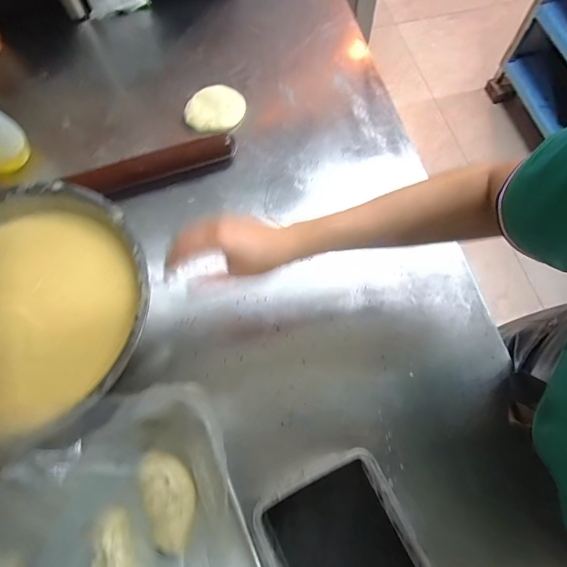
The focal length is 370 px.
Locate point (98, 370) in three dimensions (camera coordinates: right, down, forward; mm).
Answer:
(-216, 101, 437)

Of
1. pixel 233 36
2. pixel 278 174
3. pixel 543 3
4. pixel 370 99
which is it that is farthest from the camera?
pixel 543 3

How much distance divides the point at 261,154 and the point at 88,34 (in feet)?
1.660

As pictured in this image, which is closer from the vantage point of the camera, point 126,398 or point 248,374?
point 126,398

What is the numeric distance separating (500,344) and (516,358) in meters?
0.024

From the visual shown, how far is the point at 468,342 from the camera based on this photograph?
50.0cm

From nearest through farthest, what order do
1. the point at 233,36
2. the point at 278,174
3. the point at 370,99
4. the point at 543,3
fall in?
the point at 278,174 < the point at 370,99 < the point at 233,36 < the point at 543,3

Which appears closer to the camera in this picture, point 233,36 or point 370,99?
point 370,99

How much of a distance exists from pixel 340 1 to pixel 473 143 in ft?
3.830

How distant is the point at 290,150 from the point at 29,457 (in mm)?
530

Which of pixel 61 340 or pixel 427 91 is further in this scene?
pixel 427 91

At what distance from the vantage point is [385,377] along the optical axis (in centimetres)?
48.0

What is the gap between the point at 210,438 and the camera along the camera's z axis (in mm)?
411

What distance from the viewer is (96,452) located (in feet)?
1.318

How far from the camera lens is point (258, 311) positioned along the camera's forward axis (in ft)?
1.701

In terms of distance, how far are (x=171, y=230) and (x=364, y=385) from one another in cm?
36.3

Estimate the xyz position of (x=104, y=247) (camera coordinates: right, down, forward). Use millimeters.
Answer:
(-239, -48, 500)

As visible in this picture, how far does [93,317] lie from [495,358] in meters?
0.520

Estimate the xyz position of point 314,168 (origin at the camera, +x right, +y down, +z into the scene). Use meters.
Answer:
(0.050, -0.183, 0.599)

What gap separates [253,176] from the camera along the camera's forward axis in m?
0.601

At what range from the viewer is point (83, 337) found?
46.0cm

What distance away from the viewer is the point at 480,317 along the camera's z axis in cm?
50.8

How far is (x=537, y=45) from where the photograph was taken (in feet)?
4.770
